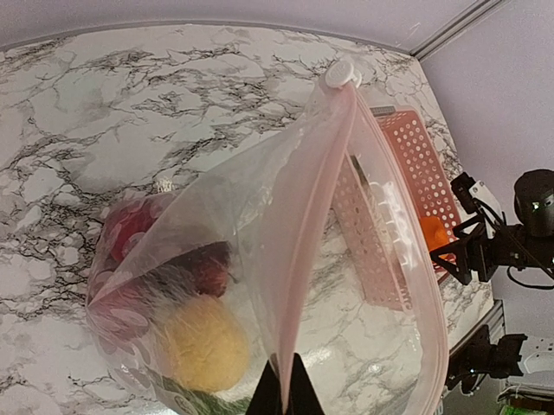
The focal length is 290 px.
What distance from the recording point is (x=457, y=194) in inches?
13.76

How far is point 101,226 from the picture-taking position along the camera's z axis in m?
0.30

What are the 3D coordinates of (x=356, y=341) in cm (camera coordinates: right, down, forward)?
(11.2, 19.6, 40.6)

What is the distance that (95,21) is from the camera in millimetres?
334

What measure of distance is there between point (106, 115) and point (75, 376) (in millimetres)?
330

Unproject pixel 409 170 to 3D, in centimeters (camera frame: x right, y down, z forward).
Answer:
(23.8, -7.9, 51.0)

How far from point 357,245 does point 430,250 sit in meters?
0.14

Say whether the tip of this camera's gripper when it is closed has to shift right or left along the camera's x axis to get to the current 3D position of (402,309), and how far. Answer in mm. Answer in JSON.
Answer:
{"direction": "right", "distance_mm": 162}

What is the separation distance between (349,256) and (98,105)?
1.382 ft

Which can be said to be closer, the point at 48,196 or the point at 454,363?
the point at 48,196

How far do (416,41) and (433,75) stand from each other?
0.11 m

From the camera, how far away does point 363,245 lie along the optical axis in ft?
1.30

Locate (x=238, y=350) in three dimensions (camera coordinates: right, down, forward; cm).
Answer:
(-3.2, 10.0, 19.4)

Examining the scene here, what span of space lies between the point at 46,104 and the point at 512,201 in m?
0.93

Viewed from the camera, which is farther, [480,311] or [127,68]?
[480,311]

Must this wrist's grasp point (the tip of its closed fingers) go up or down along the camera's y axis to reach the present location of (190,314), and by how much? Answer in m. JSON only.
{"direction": "down", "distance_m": 0.021}

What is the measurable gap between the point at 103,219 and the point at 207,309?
196mm

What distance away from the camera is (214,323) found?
197 mm

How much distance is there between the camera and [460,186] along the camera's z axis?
0.34 metres

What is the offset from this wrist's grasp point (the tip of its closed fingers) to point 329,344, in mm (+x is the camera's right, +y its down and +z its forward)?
(66, 135, 293)

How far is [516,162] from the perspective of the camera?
0.54 meters

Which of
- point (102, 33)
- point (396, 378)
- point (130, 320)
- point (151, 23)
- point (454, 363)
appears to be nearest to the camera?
point (130, 320)

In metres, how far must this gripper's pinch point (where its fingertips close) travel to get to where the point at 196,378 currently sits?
0.12

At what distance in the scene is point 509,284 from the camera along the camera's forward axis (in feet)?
1.97

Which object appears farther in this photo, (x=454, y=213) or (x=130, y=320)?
(x=454, y=213)

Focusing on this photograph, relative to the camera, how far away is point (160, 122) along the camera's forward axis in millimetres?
354

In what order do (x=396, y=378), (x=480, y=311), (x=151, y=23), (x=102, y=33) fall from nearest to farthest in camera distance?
(x=102, y=33), (x=151, y=23), (x=396, y=378), (x=480, y=311)
